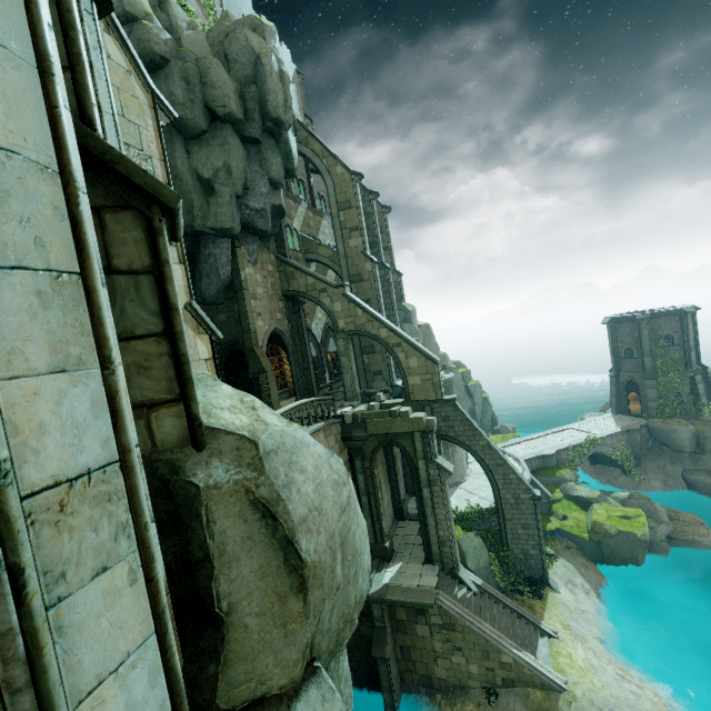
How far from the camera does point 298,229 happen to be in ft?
89.9

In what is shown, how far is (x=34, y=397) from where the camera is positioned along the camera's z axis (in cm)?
154

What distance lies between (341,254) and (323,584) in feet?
83.6

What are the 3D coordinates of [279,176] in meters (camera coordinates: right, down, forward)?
(-4.45, -10.48, 20.77)

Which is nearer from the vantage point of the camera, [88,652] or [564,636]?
[88,652]

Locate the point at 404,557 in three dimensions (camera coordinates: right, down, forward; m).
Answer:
(2.67, 10.89, 19.20)

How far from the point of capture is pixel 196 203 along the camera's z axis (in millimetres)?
18062

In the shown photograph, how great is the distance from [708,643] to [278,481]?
29.0 m

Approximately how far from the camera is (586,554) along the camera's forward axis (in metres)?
22.9

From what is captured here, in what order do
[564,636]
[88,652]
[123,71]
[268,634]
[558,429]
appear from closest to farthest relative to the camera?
[88,652], [268,634], [123,71], [564,636], [558,429]

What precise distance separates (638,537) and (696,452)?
1560 centimetres

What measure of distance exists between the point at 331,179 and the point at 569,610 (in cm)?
3062

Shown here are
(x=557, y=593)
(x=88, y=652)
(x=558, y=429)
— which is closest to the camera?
(x=88, y=652)

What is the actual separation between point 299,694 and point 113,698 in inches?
56.2

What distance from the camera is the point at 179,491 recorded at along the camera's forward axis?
255 cm

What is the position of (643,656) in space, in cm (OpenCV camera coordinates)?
(1401, 1461, 1728)

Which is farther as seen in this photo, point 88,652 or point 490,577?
point 490,577

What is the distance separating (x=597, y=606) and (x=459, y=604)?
392 inches

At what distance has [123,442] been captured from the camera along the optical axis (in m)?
1.84

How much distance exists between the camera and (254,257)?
69.5 ft

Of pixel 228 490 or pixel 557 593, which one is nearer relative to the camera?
pixel 228 490

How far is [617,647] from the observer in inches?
698

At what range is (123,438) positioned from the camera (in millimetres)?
1846
